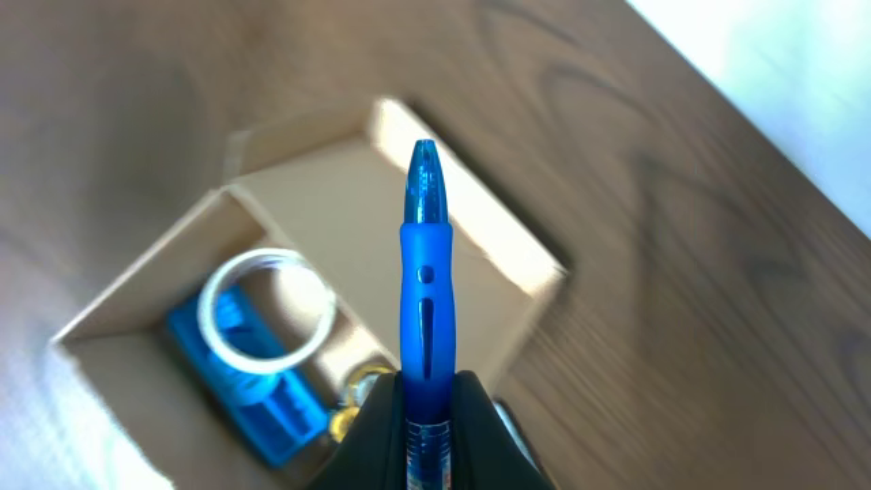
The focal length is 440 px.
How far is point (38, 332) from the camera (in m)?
0.36
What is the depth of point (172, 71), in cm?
38.6
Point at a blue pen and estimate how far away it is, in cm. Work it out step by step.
Pixel: (428, 315)
Edge pixels: (400, 315), (455, 315)
Span in pixels = 455 - 400 = 55 px
Real span ≈ 1.1 cm
Distance from the camera = focal length · real span / span in pixels = 440 · 1.1 / 55 = 8.8 cm
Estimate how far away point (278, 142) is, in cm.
29.2
